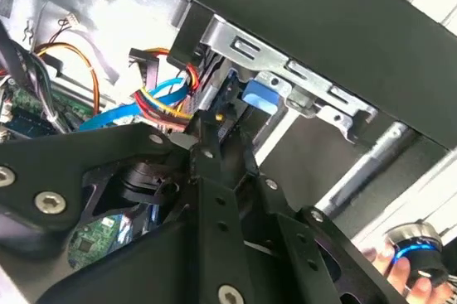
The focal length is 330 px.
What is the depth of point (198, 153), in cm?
11.8
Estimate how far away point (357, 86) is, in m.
0.131
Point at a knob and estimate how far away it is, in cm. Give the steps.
Pixel: (415, 262)
Edge pixels: (409, 222), (423, 277)
Span in the image = √((423 − 409)² + (277 − 222)²) = 57 px
Actual span ≈ 6.3 cm
Distance from the camera = focal length × actual span ÷ span in the image = 330 × 6.3 ÷ 57 = 36.5 cm
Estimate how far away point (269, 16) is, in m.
0.119
